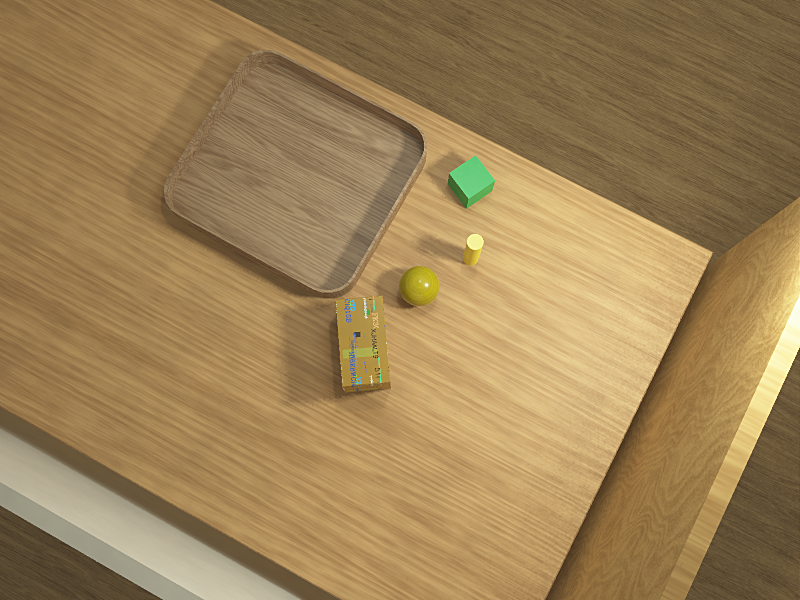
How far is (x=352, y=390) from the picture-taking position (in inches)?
50.39

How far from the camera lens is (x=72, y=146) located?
1.373 m

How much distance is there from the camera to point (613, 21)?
217.3 cm

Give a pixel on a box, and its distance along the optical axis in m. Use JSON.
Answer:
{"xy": [362, 344], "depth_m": 1.237}

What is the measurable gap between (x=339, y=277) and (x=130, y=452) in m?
0.378

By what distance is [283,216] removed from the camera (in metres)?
1.346

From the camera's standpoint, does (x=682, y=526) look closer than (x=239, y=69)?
Yes

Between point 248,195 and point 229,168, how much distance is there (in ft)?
0.167

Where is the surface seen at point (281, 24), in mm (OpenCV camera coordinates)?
(-278, -646, 2174)

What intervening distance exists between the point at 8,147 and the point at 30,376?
34.6 centimetres

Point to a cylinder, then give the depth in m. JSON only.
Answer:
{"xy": [473, 249], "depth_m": 1.248}

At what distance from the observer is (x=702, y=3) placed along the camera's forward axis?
2182 millimetres

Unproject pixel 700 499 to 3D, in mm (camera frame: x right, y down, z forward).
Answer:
(284, 188, 876)

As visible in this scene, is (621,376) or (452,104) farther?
(452,104)

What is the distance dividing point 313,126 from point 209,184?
0.175 meters

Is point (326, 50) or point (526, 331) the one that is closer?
point (526, 331)

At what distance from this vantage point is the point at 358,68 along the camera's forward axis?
2150 mm

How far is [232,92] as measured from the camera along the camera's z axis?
1373 millimetres

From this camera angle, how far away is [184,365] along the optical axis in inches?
51.37
